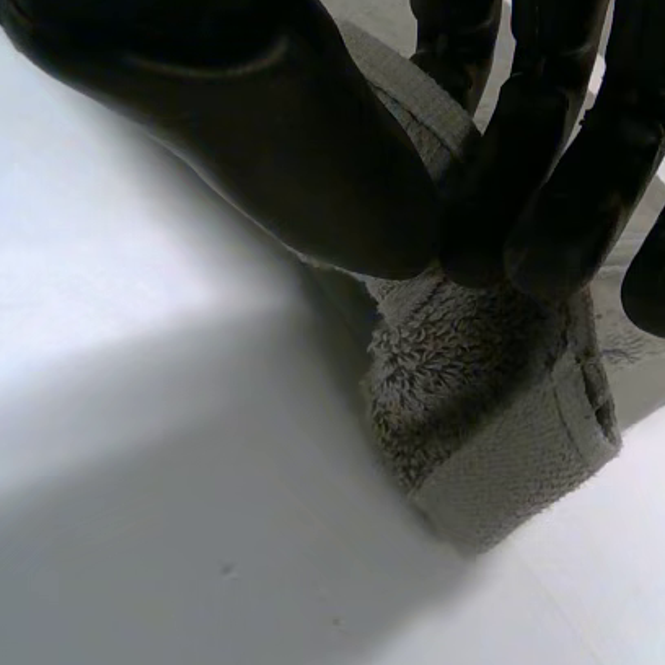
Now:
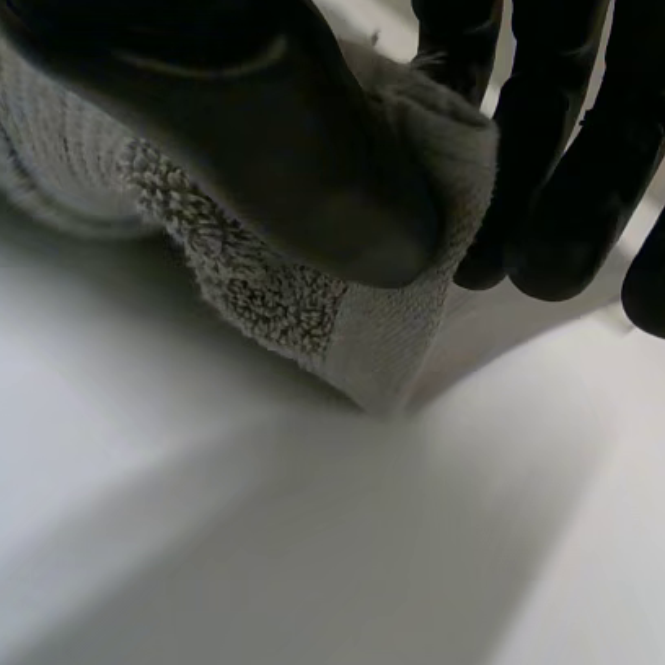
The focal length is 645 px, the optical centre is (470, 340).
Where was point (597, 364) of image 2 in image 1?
out of view
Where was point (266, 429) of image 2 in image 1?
hidden
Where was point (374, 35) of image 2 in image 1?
hidden
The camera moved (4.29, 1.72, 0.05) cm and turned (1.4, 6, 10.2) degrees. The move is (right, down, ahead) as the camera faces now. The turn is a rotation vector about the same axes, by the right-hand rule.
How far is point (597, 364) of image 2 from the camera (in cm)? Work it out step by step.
Same point in image 1: out of view, so can't triangulate
Estimated depth ~ 30.0 cm
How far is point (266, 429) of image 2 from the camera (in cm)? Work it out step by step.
Same point in image 1: hidden, so can't triangulate
Estimated depth ~ 17.7 cm
